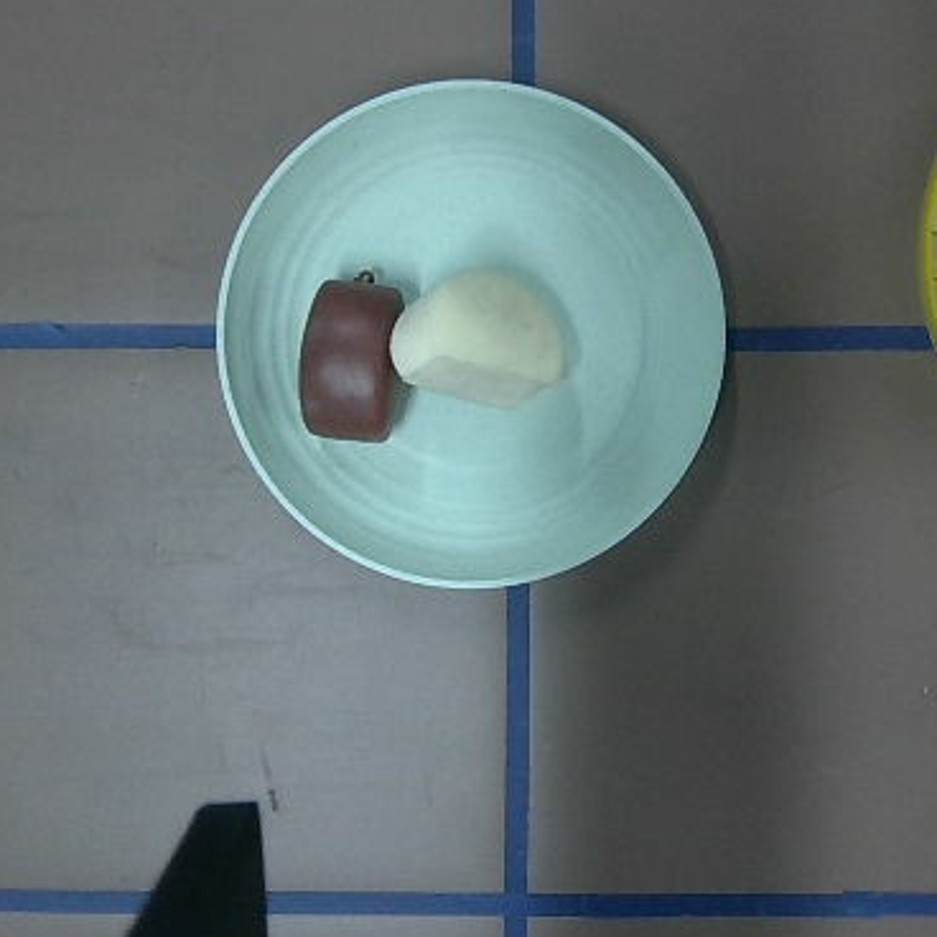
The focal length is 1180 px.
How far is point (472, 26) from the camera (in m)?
0.483
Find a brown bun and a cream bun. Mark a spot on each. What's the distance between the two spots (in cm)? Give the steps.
Brown bun: at (352, 360), depth ≈ 44.9 cm
Cream bun: at (485, 345), depth ≈ 43.4 cm
Difference across the image ≈ 5.1 cm
Depth difference = 44.9 - 43.4 = 1.5 cm
Total distance = √(difference across the image² + depth difference²) = √(5.1² + 1.5²) = 5.3 cm
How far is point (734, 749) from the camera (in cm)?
49.6
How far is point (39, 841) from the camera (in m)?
0.500
